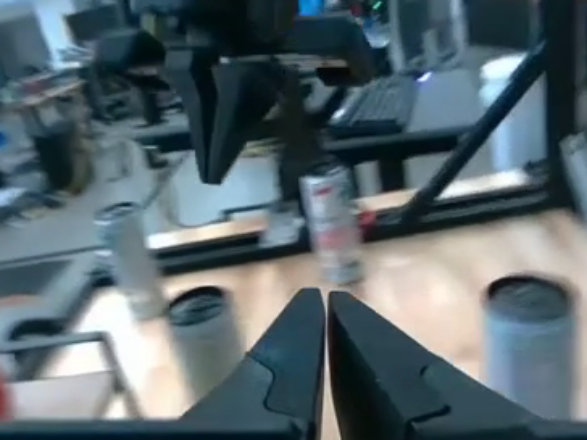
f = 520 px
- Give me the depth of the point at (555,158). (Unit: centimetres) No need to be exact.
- 74 centimetres
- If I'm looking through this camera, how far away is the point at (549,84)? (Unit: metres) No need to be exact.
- 0.70 metres
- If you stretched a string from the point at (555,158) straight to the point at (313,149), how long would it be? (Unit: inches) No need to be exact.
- 13 inches
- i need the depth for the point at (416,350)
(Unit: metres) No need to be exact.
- 0.08 metres
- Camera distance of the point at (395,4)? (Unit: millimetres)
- 3427 millimetres
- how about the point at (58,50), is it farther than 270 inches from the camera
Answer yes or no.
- no
